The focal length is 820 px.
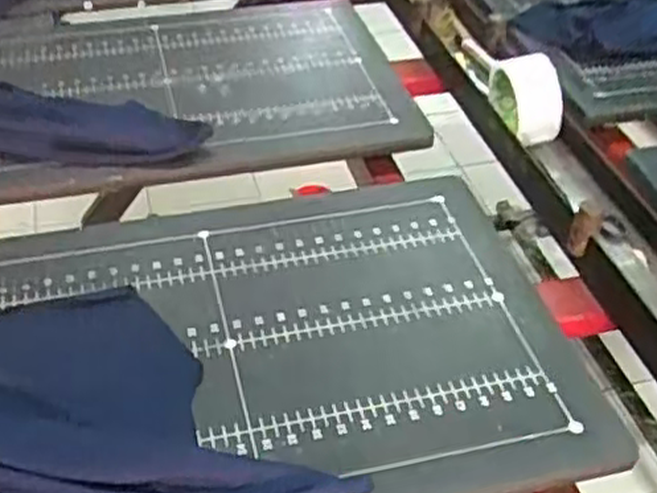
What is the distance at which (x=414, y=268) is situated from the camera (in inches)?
31.22

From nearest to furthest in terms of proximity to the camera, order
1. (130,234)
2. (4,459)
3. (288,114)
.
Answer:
(4,459) → (130,234) → (288,114)

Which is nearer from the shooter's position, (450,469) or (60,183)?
(450,469)

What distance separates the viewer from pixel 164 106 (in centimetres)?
112.4

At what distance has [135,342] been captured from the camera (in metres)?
0.722

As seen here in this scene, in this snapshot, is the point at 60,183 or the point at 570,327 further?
the point at 60,183

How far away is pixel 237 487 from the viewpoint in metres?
0.570

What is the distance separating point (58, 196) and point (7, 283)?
0.570 feet

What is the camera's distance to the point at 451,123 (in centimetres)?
270.2

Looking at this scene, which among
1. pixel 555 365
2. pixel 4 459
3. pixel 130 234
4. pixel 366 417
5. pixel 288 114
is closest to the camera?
pixel 4 459

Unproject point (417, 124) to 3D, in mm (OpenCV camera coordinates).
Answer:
(104, -139, 981)

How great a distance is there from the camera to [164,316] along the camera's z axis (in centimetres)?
75.4

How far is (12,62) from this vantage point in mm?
1172

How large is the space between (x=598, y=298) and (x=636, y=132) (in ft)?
1.198

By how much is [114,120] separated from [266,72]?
23.1cm

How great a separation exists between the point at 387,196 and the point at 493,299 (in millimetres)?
189

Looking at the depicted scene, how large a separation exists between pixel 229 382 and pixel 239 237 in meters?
0.210

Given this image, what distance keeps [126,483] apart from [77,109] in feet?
2.046

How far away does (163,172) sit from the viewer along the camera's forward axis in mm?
947

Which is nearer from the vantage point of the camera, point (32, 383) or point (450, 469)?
point (450, 469)

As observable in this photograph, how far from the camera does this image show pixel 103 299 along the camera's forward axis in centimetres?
76.7

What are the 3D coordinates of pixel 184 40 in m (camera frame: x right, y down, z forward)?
(-0.210, -0.295, 1.237)

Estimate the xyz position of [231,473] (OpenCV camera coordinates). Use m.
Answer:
(-0.070, 0.166, 0.578)
